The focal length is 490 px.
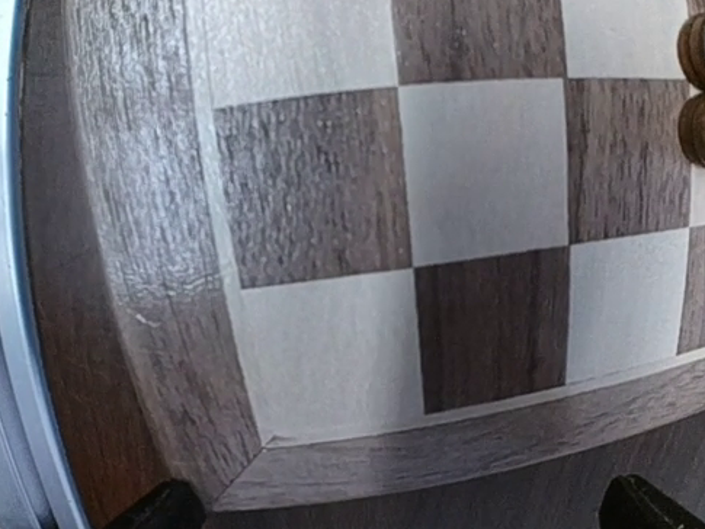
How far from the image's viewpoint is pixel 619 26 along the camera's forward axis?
7.2cm

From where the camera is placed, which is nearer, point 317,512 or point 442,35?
point 442,35

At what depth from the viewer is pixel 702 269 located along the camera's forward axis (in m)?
0.087

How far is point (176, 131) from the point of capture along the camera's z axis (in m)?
0.074

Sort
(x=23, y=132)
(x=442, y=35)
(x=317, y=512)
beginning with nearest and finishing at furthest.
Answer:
(x=442, y=35) < (x=23, y=132) < (x=317, y=512)

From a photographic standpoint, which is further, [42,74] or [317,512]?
[317,512]

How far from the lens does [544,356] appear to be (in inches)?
3.52

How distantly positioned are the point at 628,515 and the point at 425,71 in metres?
0.094

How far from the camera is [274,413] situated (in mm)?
89

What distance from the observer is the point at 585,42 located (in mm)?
73

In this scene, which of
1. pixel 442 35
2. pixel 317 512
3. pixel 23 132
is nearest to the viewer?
pixel 442 35

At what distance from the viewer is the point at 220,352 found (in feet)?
0.280

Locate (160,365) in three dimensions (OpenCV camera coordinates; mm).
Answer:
(-36, 19, 86)

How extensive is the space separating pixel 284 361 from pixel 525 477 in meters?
0.089

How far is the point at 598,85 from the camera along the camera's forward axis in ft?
0.245

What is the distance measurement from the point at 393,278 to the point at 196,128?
41 mm

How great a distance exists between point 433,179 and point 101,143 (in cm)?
5.6

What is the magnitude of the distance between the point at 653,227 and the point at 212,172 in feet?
0.267

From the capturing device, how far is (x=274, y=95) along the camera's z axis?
7.3 centimetres

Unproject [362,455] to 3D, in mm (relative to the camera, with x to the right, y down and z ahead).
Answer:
(2, 38, 93)

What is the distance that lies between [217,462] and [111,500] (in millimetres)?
62

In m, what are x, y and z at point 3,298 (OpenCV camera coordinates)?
(-0.089, 0.009, 0.104)

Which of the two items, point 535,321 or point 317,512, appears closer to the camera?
point 535,321
